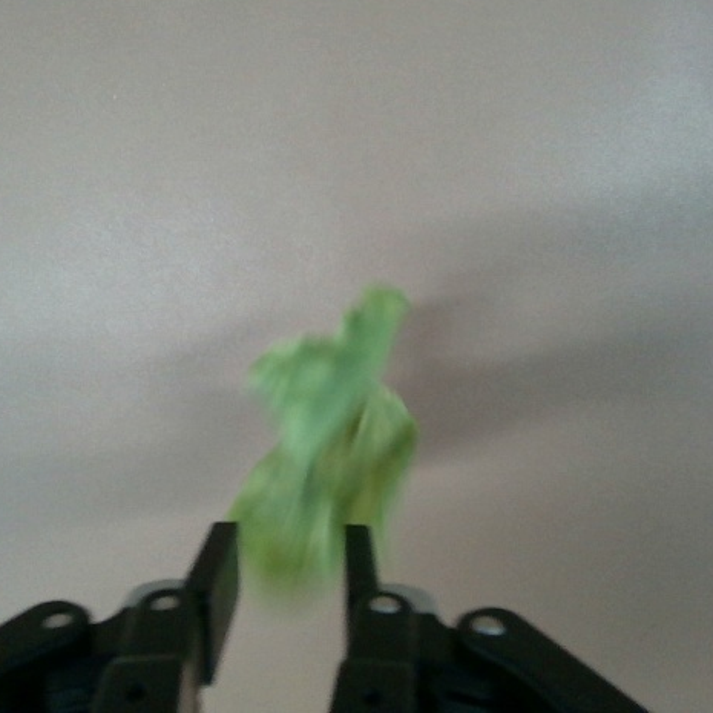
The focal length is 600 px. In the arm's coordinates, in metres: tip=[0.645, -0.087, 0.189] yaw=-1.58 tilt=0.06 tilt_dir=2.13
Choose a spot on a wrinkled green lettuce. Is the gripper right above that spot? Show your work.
Wrinkled green lettuce: at (333, 471)
Going straight down, the gripper lands at: (301, 526)
Error right in the picture ≈ 0.010 m
Error up in the picture ≈ 0.013 m
Picture right, in the arm's axes = (cos(yaw), sin(yaw)) = (cos(-1.58), sin(-1.58)) = (-0.009, -1.000)
Picture up, in the arm's axes = (-sin(yaw), cos(yaw)) = (1.000, -0.009)
Move = error right × picture right + error up × picture up = 0.010 × (-0.009, -1.000) + 0.013 × (1.000, -0.009) = (0.013, -0.010) m
Goal = tip + move = (0.645, -0.087) + (0.013, -0.010) = (0.658, -0.097) m
Length of the move = √(0.013² + (-0.010)²) = 0.016 m
Lined up (within 0.02 m)? 0.016 < 0.02, so yes
